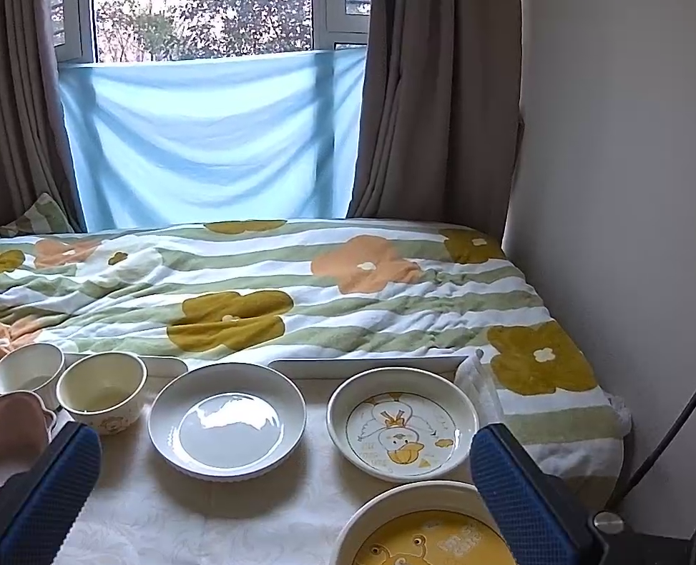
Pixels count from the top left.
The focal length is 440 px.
Which is the far one, point (606,121) or point (243,238)?
Point (243,238).
Guess how far point (598,74) is from the lens.
About 84.5 cm.
Of point (373,21) and point (244,290), which lies nearer to the camera?
Point (244,290).
How far is point (419,123) from me, looking through this camera?
About 133.9 cm.
At what distance from the camera does point (528,112) appear?
About 122.1 cm.
What distance is there between point (373,21) and point (244,290)?
About 89.7 cm.
How long would a straight line from point (598,74) to point (528,112) be?
About 38.0 cm.
